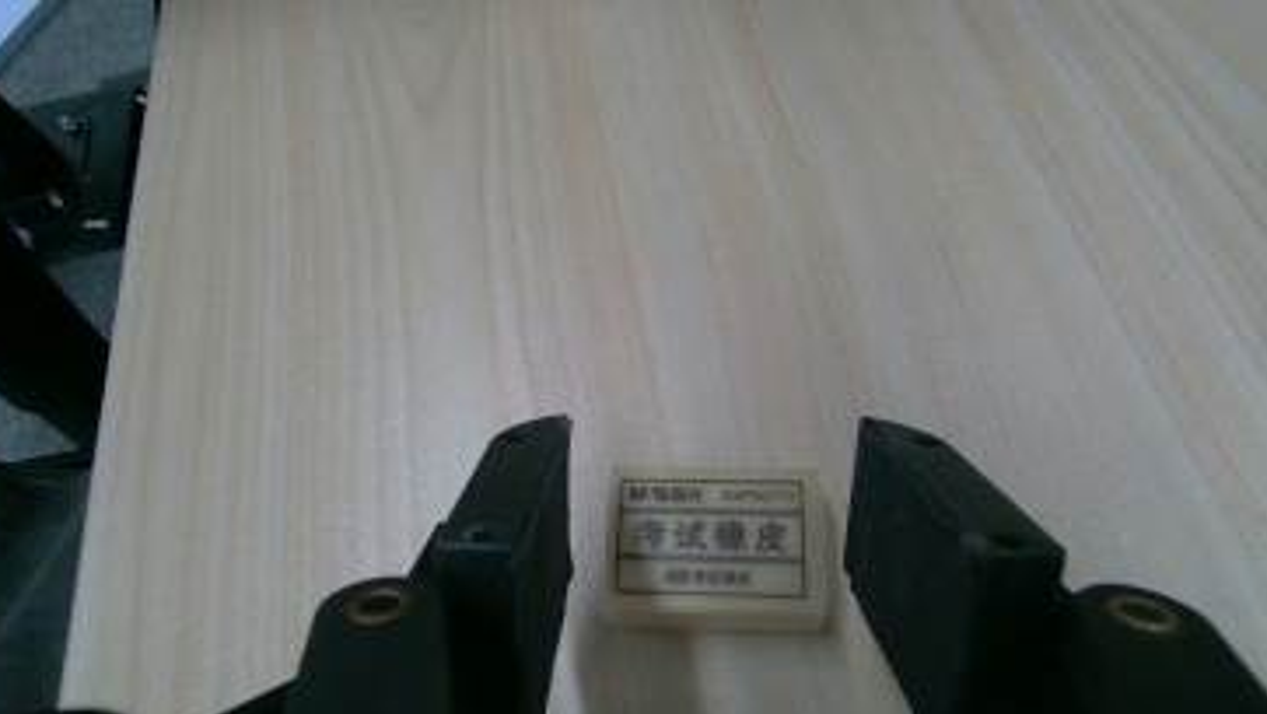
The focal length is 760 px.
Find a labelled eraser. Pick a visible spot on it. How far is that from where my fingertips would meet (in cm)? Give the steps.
Where the fingertips would meet: at (696, 464), depth ~ 11.2 cm
Labelled eraser: at (715, 558), depth ~ 11.0 cm
Ahead = object depth - fingertip depth = 11.0 - 11.2 = -0.2 cm
Right of the fingertips ~ 0.3 cm
Down from the fingertips ~ 1.3 cm
Total distance = sqrt(ahead**2 + right**2 + down**2) = sqrt((-0.2)**2 + 0.3**2 + 1.3**2) = 1.3 cm
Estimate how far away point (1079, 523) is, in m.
0.120
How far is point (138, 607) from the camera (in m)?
0.128
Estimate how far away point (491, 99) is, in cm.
17.1
